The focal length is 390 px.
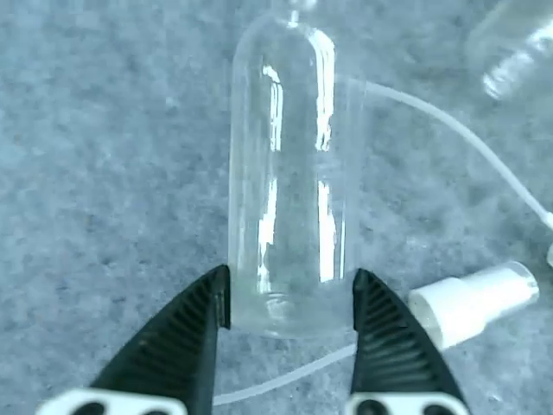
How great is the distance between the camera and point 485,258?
153 mm

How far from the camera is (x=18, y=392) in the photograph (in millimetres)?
142

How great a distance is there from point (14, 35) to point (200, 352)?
141 mm

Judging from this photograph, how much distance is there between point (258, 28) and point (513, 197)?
0.394ft

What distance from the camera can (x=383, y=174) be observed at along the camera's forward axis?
0.500 ft

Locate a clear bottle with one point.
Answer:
(289,173)

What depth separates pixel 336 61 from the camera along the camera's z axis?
150 mm

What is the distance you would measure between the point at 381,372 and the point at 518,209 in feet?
0.347

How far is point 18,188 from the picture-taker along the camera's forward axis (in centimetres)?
14.5

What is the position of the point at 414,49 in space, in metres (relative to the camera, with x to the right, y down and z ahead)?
(0.051, -0.063, 0.155)

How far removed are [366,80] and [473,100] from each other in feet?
0.142

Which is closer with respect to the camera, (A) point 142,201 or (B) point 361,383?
(B) point 361,383

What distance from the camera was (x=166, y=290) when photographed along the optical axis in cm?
14.6

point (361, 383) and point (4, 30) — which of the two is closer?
point (361, 383)

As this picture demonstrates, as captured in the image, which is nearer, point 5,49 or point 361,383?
point 361,383

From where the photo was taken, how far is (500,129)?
0.156m

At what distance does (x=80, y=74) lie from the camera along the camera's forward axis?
0.148 m

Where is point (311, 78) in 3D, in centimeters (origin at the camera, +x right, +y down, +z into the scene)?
(0.9, -4.7, 14.2)
